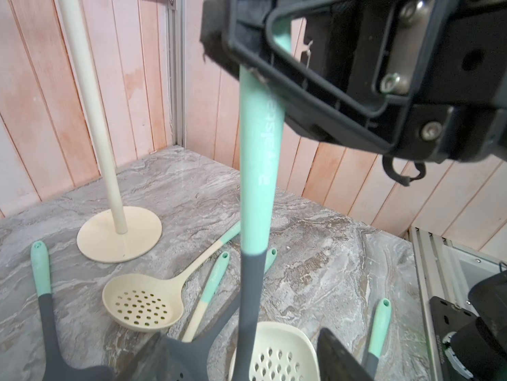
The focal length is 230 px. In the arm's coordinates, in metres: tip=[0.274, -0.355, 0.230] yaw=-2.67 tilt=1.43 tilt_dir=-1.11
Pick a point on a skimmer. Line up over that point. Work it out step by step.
Skimmer: pixel (257, 159)
Going straight down, the gripper lands: below the image
Gap right in the image: about -0.002 m
Gap up in the image: about 0.034 m
Image right, in the arm's axes = (cos(yaw), sin(yaw)) = (cos(-2.67), sin(-2.67)) = (-0.891, -0.454)
Image up, in the arm's axes = (-sin(yaw), cos(yaw)) = (0.454, -0.891)
Move = gap right * image right + gap up * image up = -0.002 * (-0.891, -0.454) + 0.034 * (0.454, -0.891) = (0.017, -0.029) m
Target = tip + move = (0.274, -0.355) + (0.017, -0.029) = (0.291, -0.384) m
Length of the move = sqrt(0.017^2 + (-0.029)^2) = 0.034 m
Already lined up (within 0.02 m)? 0.034 >= 0.02, so no
